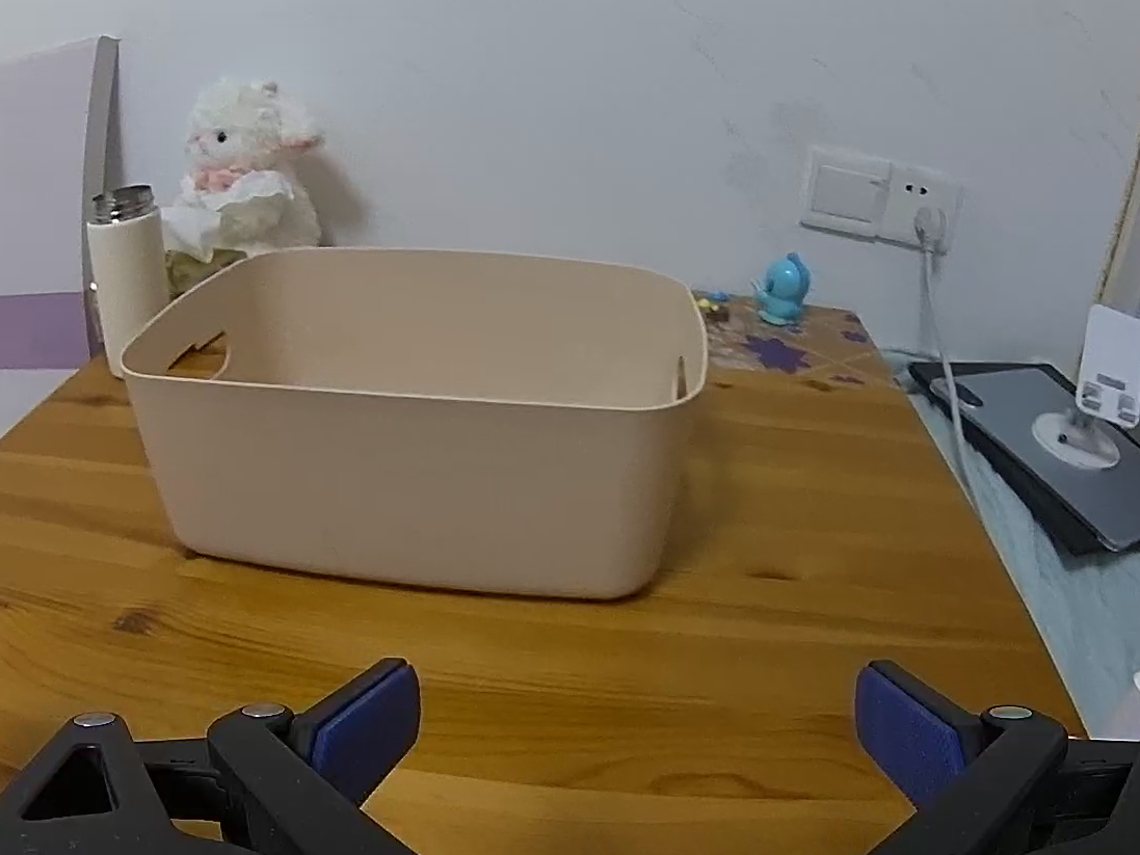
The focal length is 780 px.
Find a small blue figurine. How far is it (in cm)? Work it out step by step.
Position in the image: (784, 292)
Endpoints: (770, 324), (793, 252)
Size in pixels = sqrt((793 - 770)^2 + (324 - 252)^2) = 76 px
Physical size ≈ 7.5 cm
Distance = focal length * physical size / size in pixels = 780 * 7.5 / 76 = 77.0 cm
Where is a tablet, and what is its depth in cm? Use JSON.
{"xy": [1124, 499], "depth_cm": 62.7}
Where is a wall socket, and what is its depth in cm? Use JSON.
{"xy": [882, 193], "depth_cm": 74.8}
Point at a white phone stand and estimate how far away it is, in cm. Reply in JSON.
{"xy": [1106, 385], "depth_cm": 61.5}
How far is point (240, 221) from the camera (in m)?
0.607
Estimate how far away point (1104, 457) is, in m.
0.671
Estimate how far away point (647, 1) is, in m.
0.640
